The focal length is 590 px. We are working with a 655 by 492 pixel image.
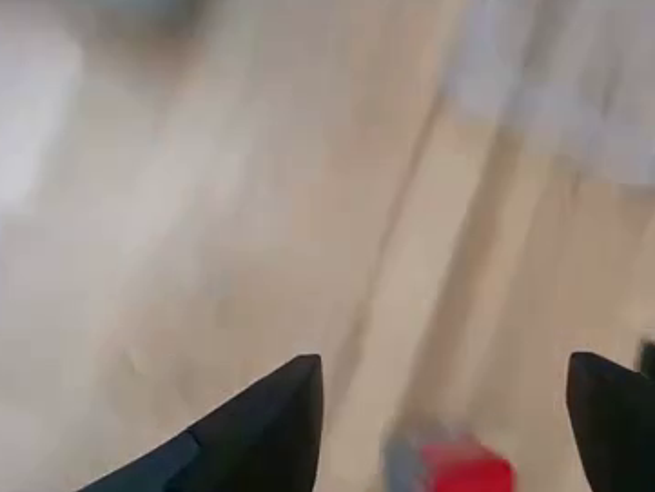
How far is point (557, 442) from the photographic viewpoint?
38.9cm

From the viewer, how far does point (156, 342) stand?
0.331 meters

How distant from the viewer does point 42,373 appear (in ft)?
1.042

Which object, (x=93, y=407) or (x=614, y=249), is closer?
(x=93, y=407)

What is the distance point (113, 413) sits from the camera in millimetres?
325

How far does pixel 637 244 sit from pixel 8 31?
1.346 feet

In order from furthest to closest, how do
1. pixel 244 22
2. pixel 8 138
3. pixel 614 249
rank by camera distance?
pixel 614 249, pixel 244 22, pixel 8 138

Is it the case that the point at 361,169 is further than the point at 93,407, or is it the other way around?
the point at 361,169

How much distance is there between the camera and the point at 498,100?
1.262ft

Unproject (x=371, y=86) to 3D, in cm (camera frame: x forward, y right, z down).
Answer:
(36.4, 2.7, -9.7)

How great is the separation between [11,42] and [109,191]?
86mm

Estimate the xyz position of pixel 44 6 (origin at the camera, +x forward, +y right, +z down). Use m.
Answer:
(0.323, -0.144, -0.122)

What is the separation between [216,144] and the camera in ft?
1.121

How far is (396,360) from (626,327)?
0.180 meters

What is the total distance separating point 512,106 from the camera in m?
0.386

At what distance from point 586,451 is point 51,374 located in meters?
0.297

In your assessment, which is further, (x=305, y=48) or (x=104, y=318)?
(x=305, y=48)

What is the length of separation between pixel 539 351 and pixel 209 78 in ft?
0.889

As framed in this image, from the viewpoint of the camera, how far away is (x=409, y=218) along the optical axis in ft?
1.206

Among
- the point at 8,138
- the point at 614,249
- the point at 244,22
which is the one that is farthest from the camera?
the point at 614,249

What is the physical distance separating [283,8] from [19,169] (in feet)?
0.554

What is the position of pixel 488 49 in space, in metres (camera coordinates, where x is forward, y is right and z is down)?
(0.383, 0.106, -0.128)

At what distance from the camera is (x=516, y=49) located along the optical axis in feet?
1.273
